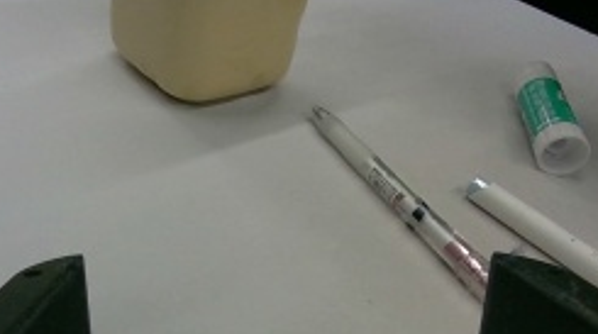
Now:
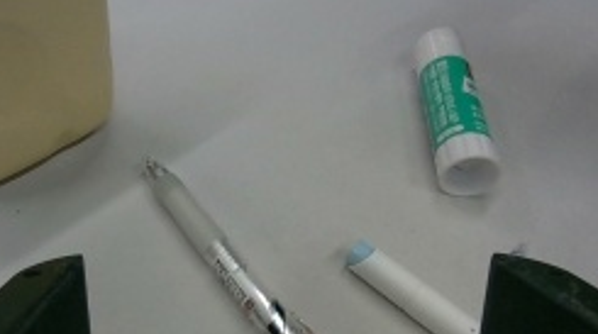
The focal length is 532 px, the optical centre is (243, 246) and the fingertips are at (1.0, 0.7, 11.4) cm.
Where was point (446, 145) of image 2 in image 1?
[544, 131]
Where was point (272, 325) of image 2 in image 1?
[416, 211]
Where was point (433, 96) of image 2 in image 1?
[532, 102]
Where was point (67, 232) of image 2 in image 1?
[253, 142]
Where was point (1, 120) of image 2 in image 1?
[231, 48]
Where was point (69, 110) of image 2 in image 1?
[268, 58]
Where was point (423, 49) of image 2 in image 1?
[523, 75]
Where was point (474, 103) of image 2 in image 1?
[566, 106]
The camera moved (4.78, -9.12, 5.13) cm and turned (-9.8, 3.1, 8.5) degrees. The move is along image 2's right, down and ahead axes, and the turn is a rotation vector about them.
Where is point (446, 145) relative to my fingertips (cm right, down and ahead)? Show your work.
In image 1: (544, 131)
Lens distortion: small
Corrected for the turn = (544, 131) rotated by (9.8, -3.1, -8.5) degrees = (496, -7)
Disparity in y = -7 - 145 = -152 px
Pixels from centre = -7 - 246 = -253 px
Depth = (focal length * move down - pixels from centre * move ahead) / disparity = (532 * (-9.12) - (-253) * 5.13) / (-152) = (-4851.84 - (-1297.89)) / (-152) = -3553.95 / (-152) = 23.4 cm
Right of the camera = (x - centre x) * depth / focal length = (446 - 243) * 23.4 / 532 = 8.9 cm
Down from the camera = (y - centre y) * depth / focal length = (145 - 246) * 23.4 / 532 = -4.4 cm
Offset = (right, down, depth) - fingertips = (8.9, -4.4, 23.4) - (1.0, 0.7, 11.4) = (7.9, -5.1, 12.0) cm
Between the fingers? no
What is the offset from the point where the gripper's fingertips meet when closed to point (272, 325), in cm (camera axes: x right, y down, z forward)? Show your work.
In image 1: (416, 211)
Lens distortion: small
Corrected for the turn = (416, 211) rotated by (9.8, -3.1, -8.5) degrees = (375, 95)
Disparity in y = 95 - 325 = -230 px
Pixels from centre = 95 - 246 = -151 px
Depth = (focal length * move down - pixels from centre * move ahead) / disparity = (532 * (-9.12) - (-151) * 5.13) / (-230) = (-4851.84 - (-774.63)) / (-230) = -4077.21 / (-230) = 17.7 cm
Right of the camera = (x - centre x) * depth / focal length = (272 - 243) * 17.7 / 532 = 1.0 cm
Down from the camera = (y - centre y) * depth / focal length = (325 - 246) * 17.7 / 532 = 2.6 cm
Offset = (right, down, depth) - fingertips = (1.0, 2.6, 17.7) - (1.0, 0.7, 11.4) = (0.0, 1.9, 6.3) cm
Between the fingers? no
